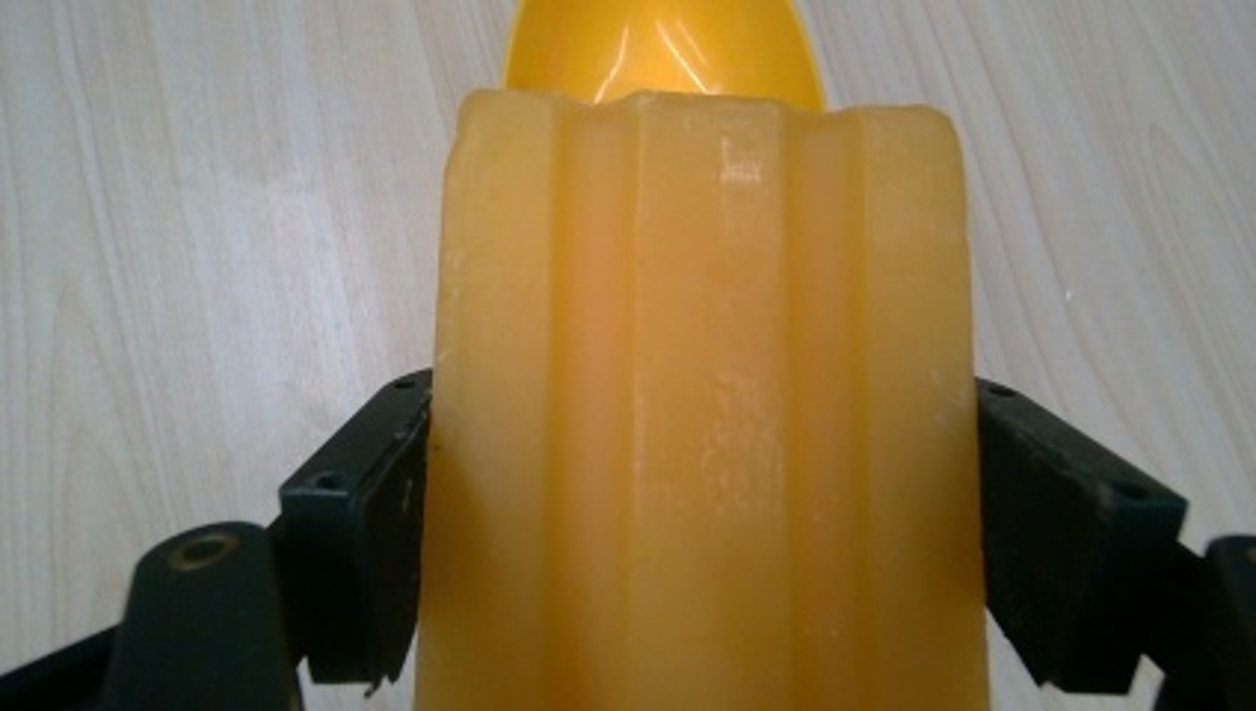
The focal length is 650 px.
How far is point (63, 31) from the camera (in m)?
0.203
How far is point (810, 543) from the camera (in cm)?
7.4
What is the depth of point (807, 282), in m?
0.078
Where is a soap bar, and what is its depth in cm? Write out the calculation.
Position in the image: (703, 534)
Endpoints: (433, 401), (973, 401)
Size in the image = 973 − 433 = 540 px
True size ≈ 6.5 cm
Distance from the camera = focal length × true size / size in the image = 650 × 6.5 / 540 = 7.8 cm
